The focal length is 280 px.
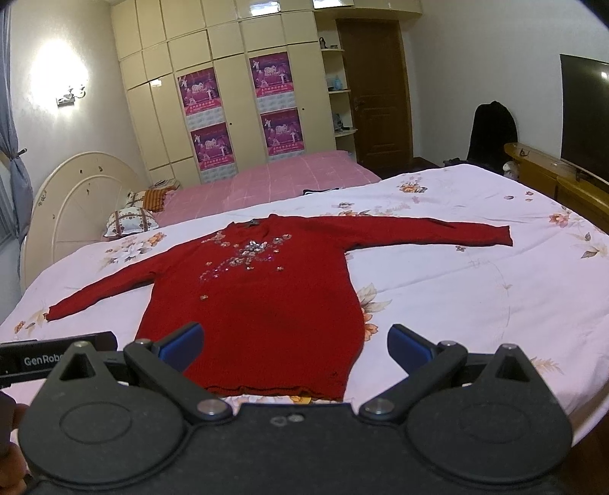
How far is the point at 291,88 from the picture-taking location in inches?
97.30

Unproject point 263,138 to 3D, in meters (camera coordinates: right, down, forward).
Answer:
(-0.374, -1.248, 2.717)

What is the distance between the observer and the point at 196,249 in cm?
67.8

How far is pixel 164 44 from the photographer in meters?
1.960

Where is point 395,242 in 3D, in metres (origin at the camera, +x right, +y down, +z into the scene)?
(0.193, -0.034, 0.549)

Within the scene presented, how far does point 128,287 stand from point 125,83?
2773 mm

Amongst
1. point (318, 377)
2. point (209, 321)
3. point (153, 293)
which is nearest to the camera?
point (318, 377)

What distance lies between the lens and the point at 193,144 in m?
2.606

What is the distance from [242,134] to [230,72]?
683mm

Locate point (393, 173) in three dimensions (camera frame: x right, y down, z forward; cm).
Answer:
(113.6, -104.0, 319.3)

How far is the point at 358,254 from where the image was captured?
21.25 inches

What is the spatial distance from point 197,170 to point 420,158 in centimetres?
286.4

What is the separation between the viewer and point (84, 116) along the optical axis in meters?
1.521

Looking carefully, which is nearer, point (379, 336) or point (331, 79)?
point (379, 336)

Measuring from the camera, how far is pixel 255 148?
2755 millimetres

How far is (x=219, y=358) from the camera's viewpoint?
366mm

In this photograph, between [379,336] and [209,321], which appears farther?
[209,321]

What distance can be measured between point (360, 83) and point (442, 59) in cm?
106.9

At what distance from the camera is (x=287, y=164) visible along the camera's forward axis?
2.114 meters

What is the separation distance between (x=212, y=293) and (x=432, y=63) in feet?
10.949

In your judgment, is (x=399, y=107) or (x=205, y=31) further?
(x=399, y=107)

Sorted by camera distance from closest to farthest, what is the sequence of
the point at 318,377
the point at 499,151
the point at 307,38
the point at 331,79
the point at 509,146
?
the point at 318,377
the point at 509,146
the point at 499,151
the point at 307,38
the point at 331,79

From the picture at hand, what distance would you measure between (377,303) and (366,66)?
3.414m
